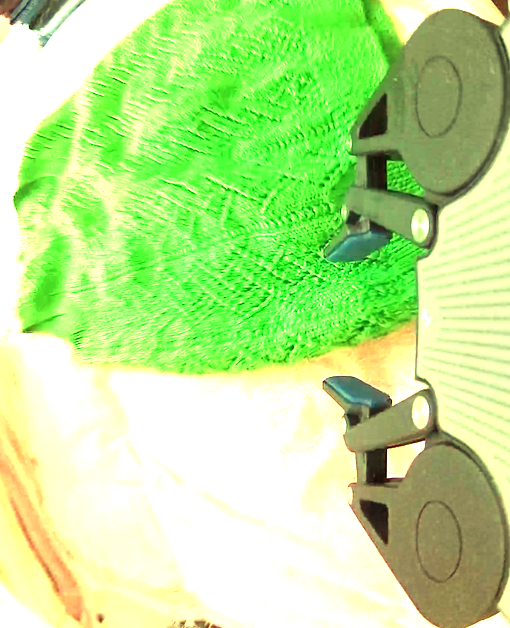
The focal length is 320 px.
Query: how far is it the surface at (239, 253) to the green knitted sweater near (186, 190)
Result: The distance from the surface at (239, 253) to the green knitted sweater near (186, 190) is 7.1 centimetres.
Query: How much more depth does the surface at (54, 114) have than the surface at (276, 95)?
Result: The depth of the surface at (54, 114) exceeds that of the surface at (276, 95) by 12.1 centimetres.
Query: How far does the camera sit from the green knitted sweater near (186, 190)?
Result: Looking through the camera, the green knitted sweater near (186, 190) is about 22.4 centimetres away.
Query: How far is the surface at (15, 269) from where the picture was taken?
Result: The scene depth at the surface at (15, 269) is 39.2 centimetres.
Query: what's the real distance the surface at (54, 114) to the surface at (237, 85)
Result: As the crow flies, the surface at (54, 114) to the surface at (237, 85) is 29.9 centimetres.
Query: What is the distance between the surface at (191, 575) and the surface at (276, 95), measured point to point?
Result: distance from the surface at (191, 575) to the surface at (276, 95) is roughly 48.1 centimetres
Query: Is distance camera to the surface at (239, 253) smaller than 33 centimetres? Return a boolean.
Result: True
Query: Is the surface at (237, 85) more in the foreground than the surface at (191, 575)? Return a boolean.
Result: True
